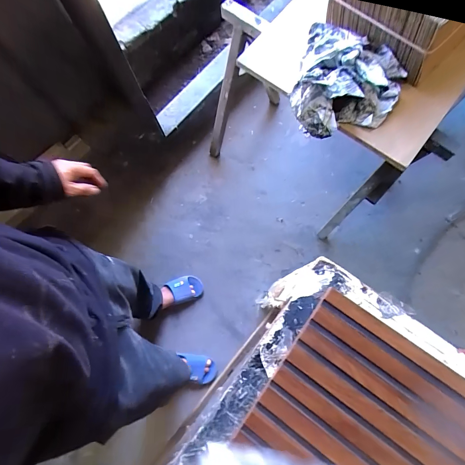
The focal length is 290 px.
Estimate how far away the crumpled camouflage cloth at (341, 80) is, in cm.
76.2
